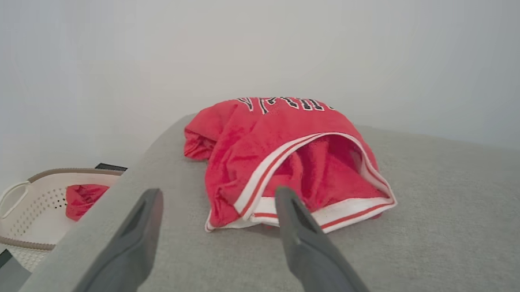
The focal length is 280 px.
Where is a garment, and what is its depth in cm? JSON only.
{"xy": [288, 163], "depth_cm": 27.4}
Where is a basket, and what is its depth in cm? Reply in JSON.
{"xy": [34, 208], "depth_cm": 71.6}
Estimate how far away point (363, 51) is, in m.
0.570
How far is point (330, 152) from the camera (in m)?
0.294
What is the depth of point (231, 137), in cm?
29.3
